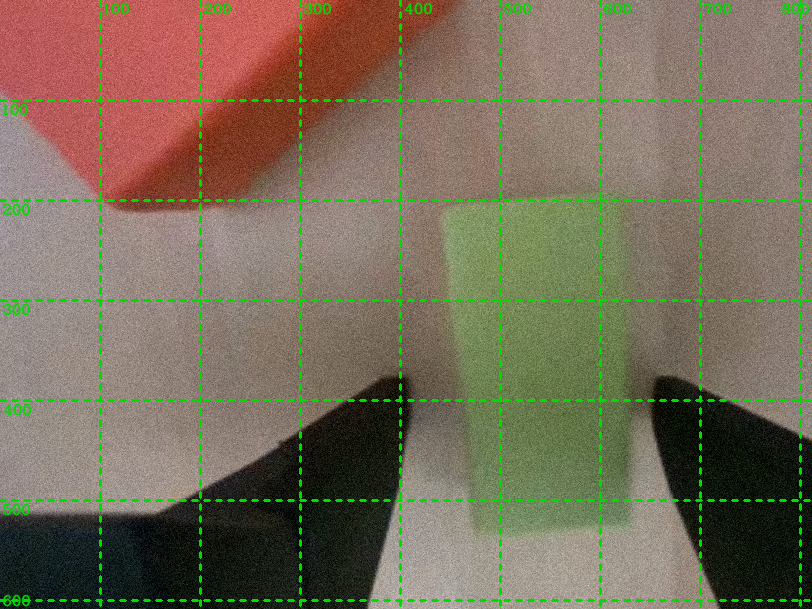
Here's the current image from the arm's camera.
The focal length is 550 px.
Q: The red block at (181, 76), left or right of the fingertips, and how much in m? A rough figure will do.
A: left by 0.05
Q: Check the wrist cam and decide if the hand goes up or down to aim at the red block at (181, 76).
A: up
